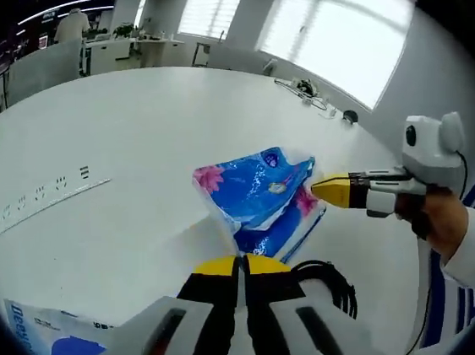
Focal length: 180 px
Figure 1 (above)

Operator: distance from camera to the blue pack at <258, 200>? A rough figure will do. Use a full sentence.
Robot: Relative to the camera, the blue pack at <258, 200> sits at a depth of 15 centimeters.
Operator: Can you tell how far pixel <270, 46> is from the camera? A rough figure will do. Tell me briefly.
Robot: The picture puts pixel <270, 46> at a depth of 191 centimeters.
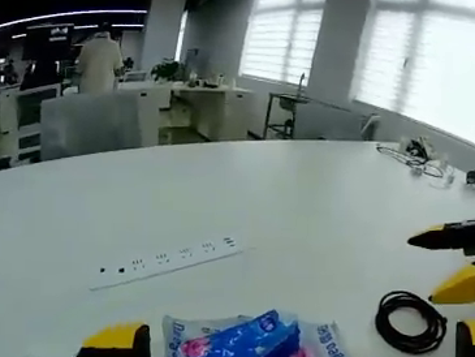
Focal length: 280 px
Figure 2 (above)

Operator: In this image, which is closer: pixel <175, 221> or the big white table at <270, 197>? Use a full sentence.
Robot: Depth-wise, of pixel <175, 221> and the big white table at <270, 197>, the nearer is pixel <175, 221>.
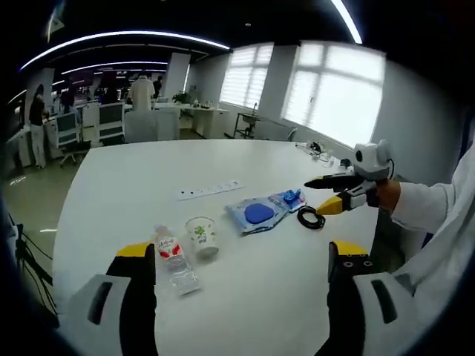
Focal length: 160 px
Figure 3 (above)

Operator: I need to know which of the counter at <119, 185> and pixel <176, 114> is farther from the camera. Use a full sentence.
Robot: Of the counter at <119, 185> and pixel <176, 114>, the more remote from the camera is pixel <176, 114>.
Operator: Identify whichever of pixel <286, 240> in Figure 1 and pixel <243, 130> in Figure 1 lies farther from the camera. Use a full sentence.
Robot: When pixel <286, 240> in Figure 1 and pixel <243, 130> in Figure 1 are compared by camera distance, the farther is pixel <243, 130> in Figure 1.
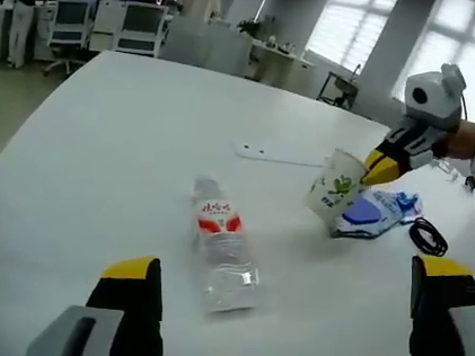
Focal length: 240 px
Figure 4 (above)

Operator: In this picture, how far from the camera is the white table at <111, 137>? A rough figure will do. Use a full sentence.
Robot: Along the camera's viewing axis, the white table at <111, 137> is 38 centimeters out.
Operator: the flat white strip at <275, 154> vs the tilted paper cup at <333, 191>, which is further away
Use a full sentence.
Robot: Of the pair the flat white strip at <275, 154> and the tilted paper cup at <333, 191>, the one farther out is the flat white strip.
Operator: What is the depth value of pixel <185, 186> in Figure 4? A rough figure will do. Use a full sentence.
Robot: Pixel <185, 186> in Figure 4 lies at roughly 36 centimeters from the camera.
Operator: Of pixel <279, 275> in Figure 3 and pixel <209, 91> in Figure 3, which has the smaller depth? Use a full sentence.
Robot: Looking at pixel <279, 275> in Figure 3 and pixel <209, 91> in Figure 3, the camera sits closer to pixel <279, 275> in Figure 3.
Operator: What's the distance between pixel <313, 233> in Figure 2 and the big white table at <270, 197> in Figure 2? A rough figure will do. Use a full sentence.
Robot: The real-world distance between pixel <313, 233> in Figure 2 and the big white table at <270, 197> in Figure 2 is approximately 17 centimeters.
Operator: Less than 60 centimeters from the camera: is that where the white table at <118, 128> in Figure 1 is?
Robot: Yes
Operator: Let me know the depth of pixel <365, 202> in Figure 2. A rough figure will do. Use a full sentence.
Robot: Pixel <365, 202> in Figure 2 has a depth from the camera of 70 centimeters.
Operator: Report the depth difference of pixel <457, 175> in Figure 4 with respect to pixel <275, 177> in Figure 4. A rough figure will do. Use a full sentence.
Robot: Behind pixel <275, 177> in Figure 4, at a greater camera distance, sits pixel <457, 175> in Figure 4, by 63 centimeters.
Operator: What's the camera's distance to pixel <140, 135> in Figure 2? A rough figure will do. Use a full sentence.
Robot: The camera sees pixel <140, 135> in Figure 2 at a depth of 111 centimeters.
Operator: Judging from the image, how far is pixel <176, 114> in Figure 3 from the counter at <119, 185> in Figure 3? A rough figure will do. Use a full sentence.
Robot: Measured in 3D, the distance from pixel <176, 114> in Figure 3 to the counter at <119, 185> in Figure 3 is 84 centimeters.
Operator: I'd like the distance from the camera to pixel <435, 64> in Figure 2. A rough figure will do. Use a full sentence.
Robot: Measured from the camera, pixel <435, 64> in Figure 2 is 178 centimeters away.
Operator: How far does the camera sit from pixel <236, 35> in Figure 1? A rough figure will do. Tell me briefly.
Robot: Pixel <236, 35> in Figure 1 is at a depth of 209 centimeters.
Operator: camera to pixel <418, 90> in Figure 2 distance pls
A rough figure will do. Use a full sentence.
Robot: The distance from the camera to pixel <418, 90> in Figure 2 comes out to 197 centimeters.
